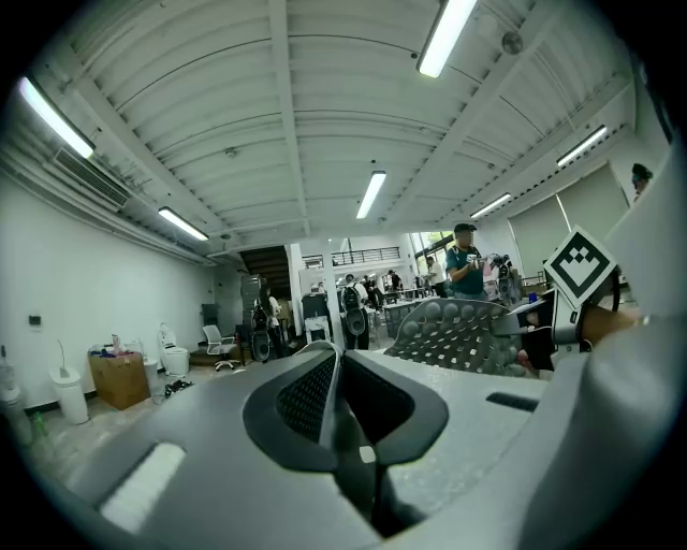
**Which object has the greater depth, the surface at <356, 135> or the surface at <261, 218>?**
The more distant is the surface at <261, 218>.

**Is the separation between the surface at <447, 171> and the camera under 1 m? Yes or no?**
No.

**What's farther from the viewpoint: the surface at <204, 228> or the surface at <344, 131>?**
The surface at <204, 228> lies farther out.

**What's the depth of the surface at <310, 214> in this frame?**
The camera is 3.20 m from the surface at <310, 214>.

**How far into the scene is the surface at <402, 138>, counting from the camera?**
Somewhere near 1.60 m.

